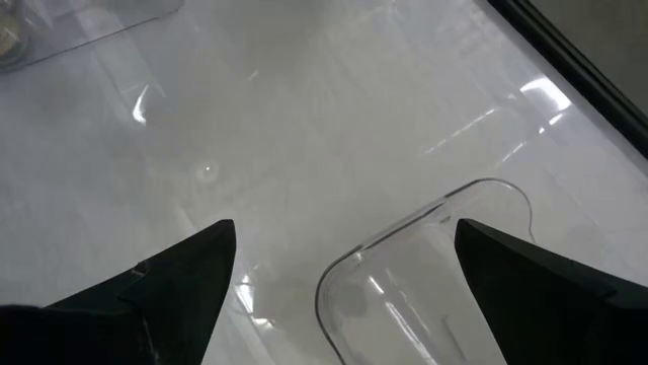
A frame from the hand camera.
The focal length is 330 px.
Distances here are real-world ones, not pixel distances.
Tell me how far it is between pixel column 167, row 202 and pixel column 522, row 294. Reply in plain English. The distance separating pixel column 167, row 202 and pixel column 522, row 294 is roughly 32.0cm.
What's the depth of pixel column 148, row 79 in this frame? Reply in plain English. Pixel column 148, row 79 is at a depth of 36.3cm.
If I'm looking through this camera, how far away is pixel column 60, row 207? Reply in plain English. Seen from the camera, pixel column 60, row 207 lies at a depth of 31.9cm.
